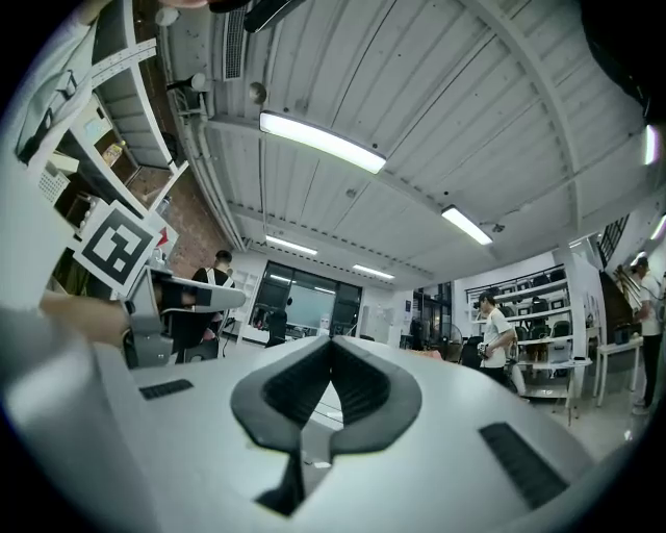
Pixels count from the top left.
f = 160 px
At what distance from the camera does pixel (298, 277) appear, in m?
It's roughly 5.005 m from the lens.
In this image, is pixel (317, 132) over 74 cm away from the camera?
yep
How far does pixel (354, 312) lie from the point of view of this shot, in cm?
521.9 cm or so.
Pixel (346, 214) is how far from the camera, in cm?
It's roughly 265.0 cm from the lens.
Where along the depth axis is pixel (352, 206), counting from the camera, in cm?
It's 242.6 cm away.
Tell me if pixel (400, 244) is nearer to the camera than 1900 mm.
nope
